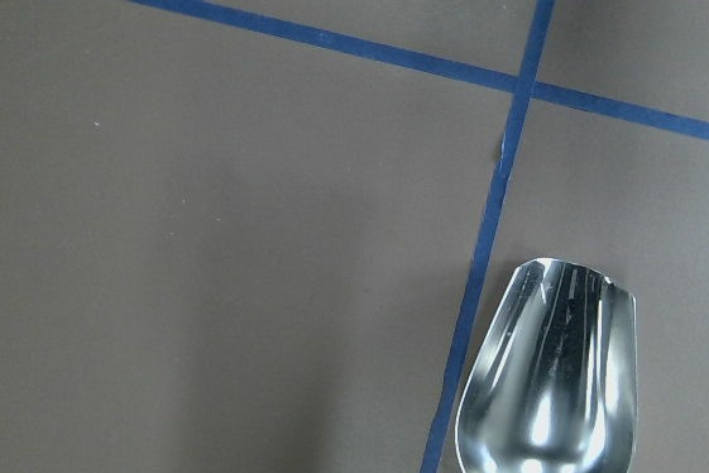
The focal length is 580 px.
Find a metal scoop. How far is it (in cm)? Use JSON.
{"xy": [549, 401], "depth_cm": 33.3}
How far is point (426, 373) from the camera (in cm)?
35.3
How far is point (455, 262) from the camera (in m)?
0.349
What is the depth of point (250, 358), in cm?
35.3
